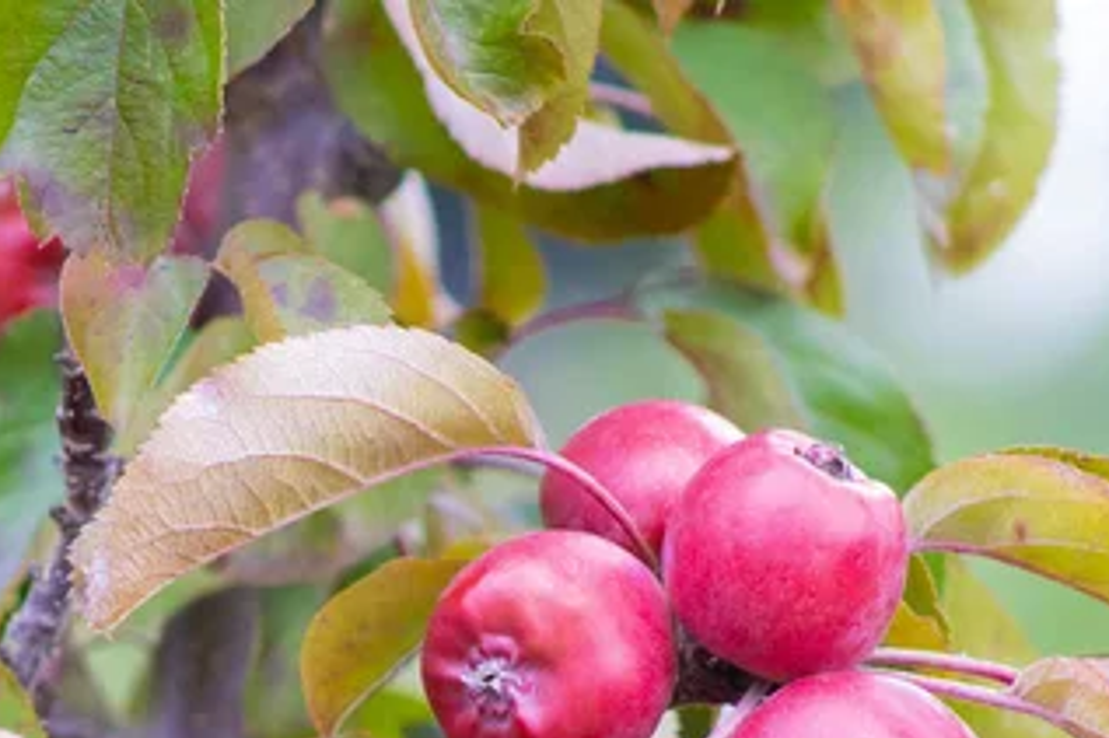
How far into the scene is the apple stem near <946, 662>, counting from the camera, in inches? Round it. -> The estimated depth of the apple stem near <946, 662> from the camera is 18 in.
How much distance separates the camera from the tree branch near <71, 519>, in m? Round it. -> The tree branch near <71, 519> is at a depth of 0.48 m.
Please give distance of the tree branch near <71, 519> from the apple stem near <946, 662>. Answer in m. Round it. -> The segment joining the tree branch near <71, 519> and the apple stem near <946, 662> has a length of 0.11 m.
